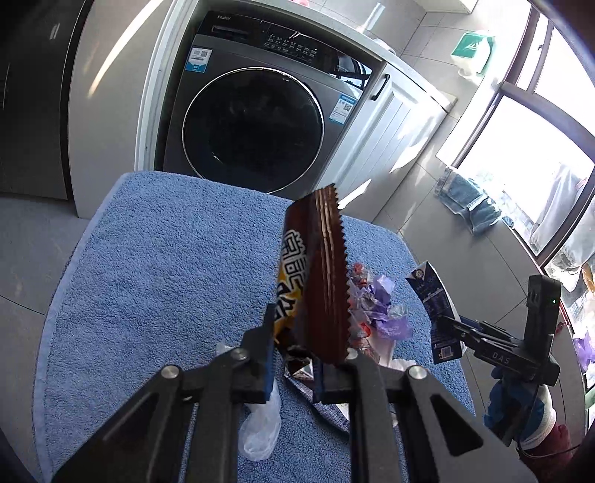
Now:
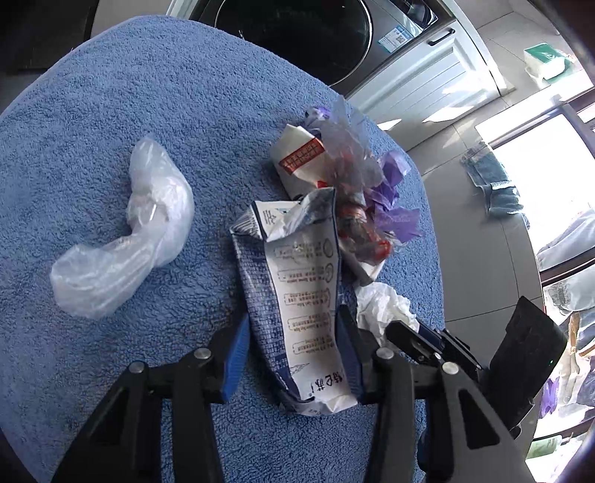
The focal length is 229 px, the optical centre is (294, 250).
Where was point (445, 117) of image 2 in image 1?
[408, 158]
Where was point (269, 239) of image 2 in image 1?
hidden
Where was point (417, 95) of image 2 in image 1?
[377, 151]
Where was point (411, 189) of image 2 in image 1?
[399, 266]
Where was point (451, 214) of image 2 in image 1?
[441, 248]
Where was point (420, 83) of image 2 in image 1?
[376, 139]
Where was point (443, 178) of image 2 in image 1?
[424, 217]
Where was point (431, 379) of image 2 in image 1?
on the gripper
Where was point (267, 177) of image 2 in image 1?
hidden
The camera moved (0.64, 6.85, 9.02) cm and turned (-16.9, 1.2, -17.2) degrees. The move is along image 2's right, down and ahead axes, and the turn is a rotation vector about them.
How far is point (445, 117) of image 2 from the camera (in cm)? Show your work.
In image 1: (408, 158)
Lens distortion: too large to triangulate
Estimated depth ≈ 68.7 cm
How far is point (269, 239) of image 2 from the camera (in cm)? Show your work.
In image 1: hidden, so can't triangulate
Estimated depth ≈ 11.6 cm
